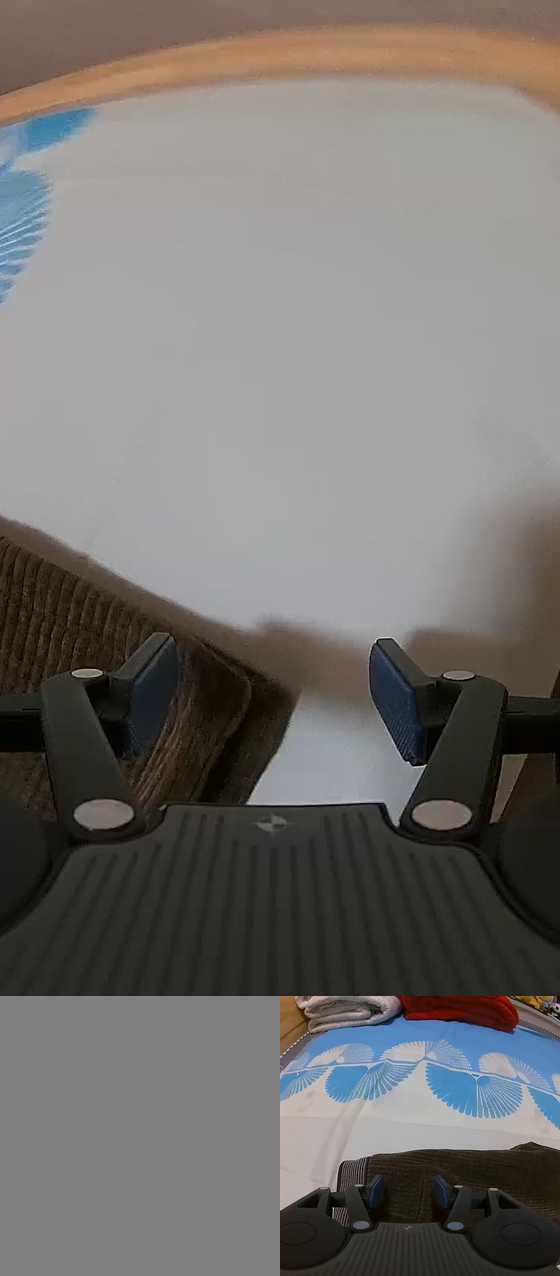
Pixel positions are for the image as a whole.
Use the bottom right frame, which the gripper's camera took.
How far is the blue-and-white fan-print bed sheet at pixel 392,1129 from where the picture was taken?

0.308 meters

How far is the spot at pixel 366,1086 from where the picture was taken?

0.374 meters

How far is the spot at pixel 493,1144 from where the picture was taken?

0.289 meters

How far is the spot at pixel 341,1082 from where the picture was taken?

0.392 meters

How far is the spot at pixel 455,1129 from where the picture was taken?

0.308 meters

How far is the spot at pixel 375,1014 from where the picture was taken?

0.587 meters

